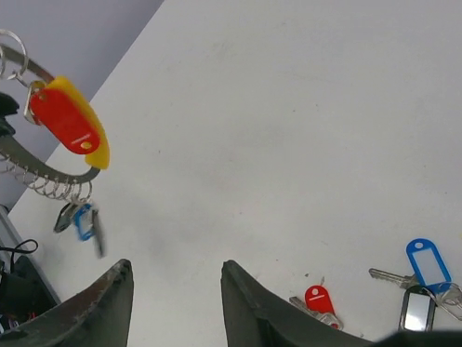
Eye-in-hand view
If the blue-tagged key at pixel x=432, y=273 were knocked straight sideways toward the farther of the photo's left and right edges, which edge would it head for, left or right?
Left
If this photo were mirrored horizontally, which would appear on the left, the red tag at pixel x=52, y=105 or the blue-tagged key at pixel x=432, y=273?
The blue-tagged key
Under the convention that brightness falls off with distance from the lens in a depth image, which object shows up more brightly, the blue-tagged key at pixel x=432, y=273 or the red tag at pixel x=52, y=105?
The red tag
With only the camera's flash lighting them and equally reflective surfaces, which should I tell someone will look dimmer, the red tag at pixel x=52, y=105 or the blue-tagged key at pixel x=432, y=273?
The blue-tagged key
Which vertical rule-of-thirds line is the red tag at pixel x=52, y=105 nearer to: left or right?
Left
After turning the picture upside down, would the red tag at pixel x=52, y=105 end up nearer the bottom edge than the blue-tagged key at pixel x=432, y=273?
Yes
